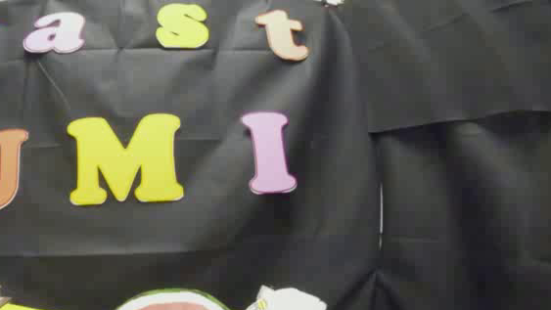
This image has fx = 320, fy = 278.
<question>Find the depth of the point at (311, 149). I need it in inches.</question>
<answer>43.9 in.</answer>
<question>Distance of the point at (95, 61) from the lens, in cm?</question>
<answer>Roughly 93.1 cm.</answer>
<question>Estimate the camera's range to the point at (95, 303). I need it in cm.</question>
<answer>About 73.8 cm.</answer>
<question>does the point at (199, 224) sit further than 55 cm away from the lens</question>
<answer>Yes</answer>
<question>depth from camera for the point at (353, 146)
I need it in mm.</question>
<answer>1121 mm.</answer>
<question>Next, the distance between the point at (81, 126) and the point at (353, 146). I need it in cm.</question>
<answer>Just about 92.5 cm.</answer>
